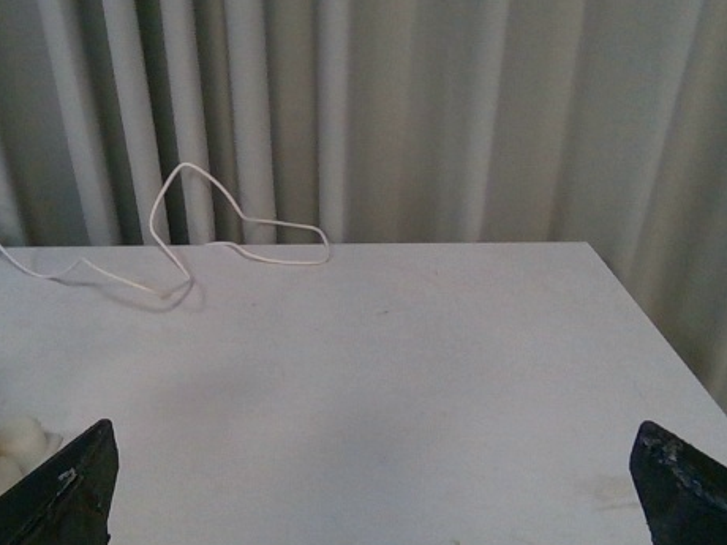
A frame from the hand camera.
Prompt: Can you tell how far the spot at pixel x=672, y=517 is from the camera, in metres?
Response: 0.091 m

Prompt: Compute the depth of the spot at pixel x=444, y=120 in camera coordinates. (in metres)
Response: 0.604 m

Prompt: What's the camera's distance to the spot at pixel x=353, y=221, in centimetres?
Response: 62.7 cm

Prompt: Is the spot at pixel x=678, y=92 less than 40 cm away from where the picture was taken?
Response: No

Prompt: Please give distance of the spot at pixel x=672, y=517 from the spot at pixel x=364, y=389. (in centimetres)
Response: 32.8 cm

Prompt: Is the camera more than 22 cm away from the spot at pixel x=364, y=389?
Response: Yes

